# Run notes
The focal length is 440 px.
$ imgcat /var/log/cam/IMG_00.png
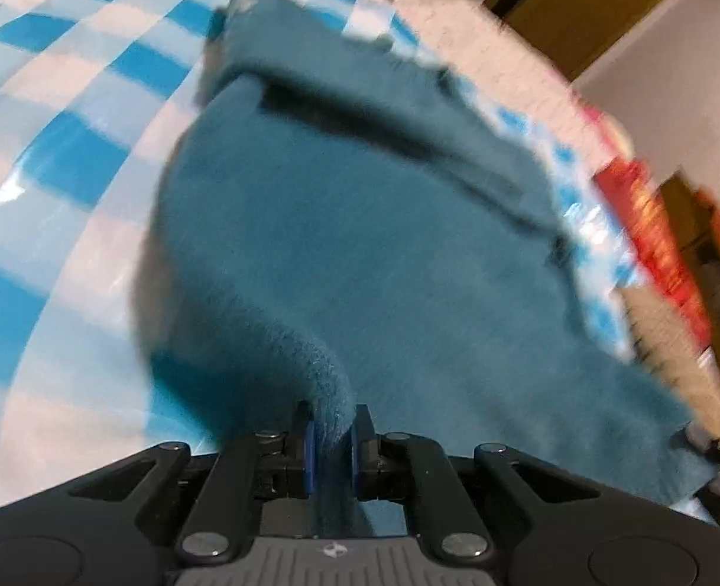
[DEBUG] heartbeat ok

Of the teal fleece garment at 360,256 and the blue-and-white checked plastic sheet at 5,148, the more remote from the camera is the teal fleece garment.
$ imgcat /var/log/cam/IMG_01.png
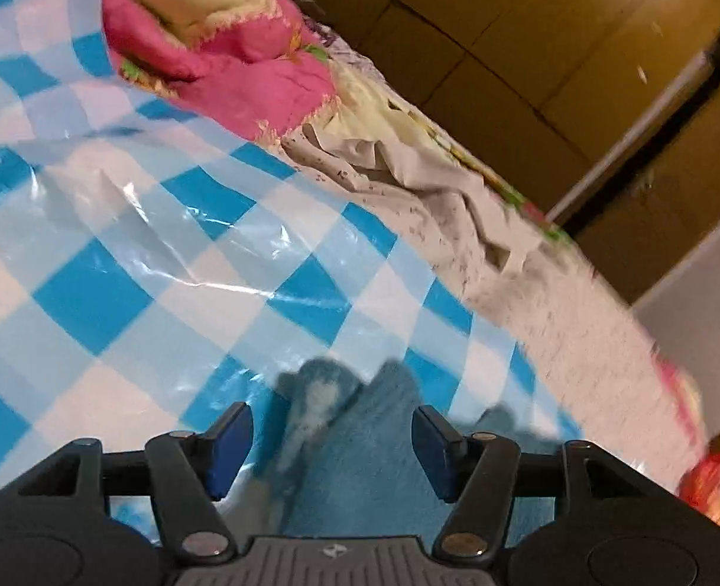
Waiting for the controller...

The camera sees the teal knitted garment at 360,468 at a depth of 8.3 inches.
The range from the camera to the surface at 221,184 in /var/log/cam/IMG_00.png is 9.5 inches.
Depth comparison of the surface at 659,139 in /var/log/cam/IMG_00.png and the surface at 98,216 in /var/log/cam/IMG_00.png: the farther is the surface at 659,139 in /var/log/cam/IMG_00.png.
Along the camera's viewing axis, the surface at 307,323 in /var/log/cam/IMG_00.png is 9.0 inches out.
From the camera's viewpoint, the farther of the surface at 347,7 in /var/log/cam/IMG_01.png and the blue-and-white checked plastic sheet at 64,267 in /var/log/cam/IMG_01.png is the surface at 347,7 in /var/log/cam/IMG_01.png.
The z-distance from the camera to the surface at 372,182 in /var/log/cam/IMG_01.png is 21.9 inches.
